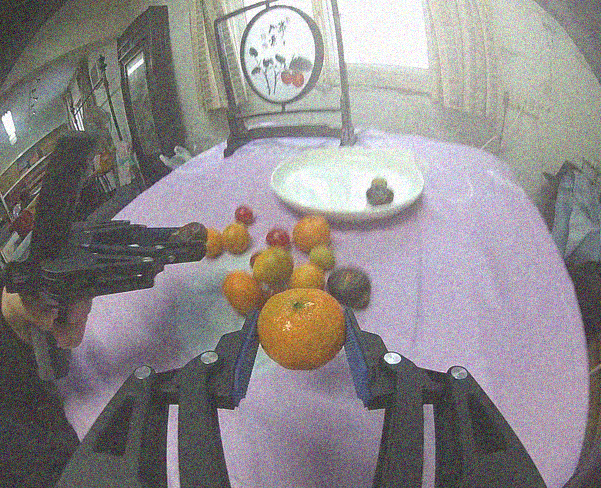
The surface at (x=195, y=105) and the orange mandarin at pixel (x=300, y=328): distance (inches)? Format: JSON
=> {"value_in": 70.3}
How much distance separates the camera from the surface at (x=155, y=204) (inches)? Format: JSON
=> {"value_in": 17.4}
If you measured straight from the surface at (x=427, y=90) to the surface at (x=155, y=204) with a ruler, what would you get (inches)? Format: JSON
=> {"value_in": 45.4}
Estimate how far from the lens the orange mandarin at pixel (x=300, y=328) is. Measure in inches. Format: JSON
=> {"value_in": 3.8}
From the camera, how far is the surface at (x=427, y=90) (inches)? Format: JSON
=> {"value_in": 29.2}
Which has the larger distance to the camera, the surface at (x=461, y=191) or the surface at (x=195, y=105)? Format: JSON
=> {"value": "surface at (x=195, y=105)"}
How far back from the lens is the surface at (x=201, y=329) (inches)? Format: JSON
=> {"value_in": 8.4}
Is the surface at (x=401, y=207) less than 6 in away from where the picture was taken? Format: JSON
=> {"value": false}
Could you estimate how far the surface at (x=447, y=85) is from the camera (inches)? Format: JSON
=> {"value_in": 21.9}
